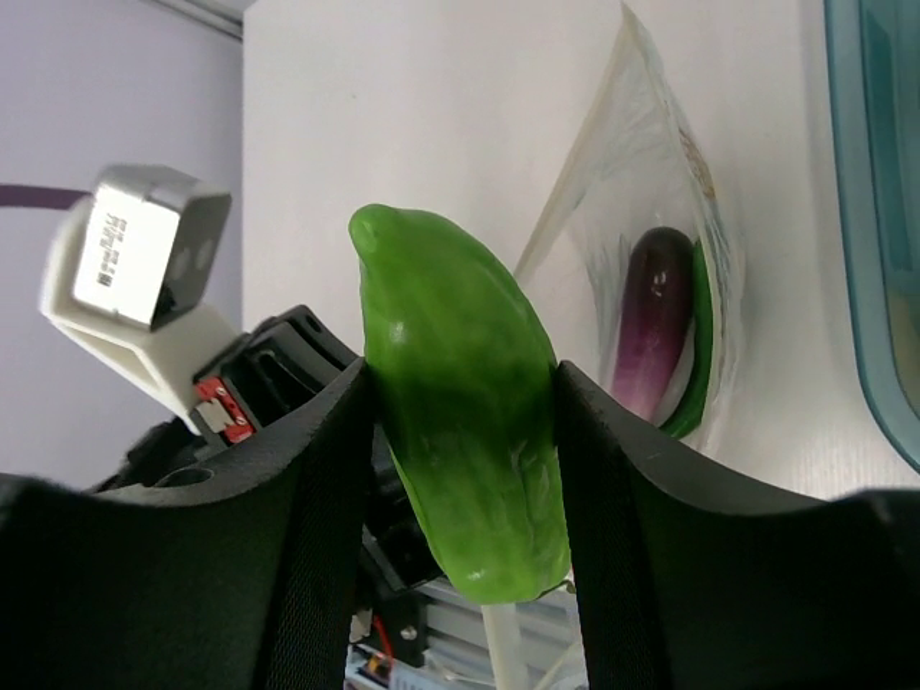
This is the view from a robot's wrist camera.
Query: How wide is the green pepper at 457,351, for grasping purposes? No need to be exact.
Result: 0.04 metres
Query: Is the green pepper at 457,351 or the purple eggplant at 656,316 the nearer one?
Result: the green pepper
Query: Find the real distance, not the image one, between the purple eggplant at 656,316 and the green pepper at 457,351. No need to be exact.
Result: 0.28 metres
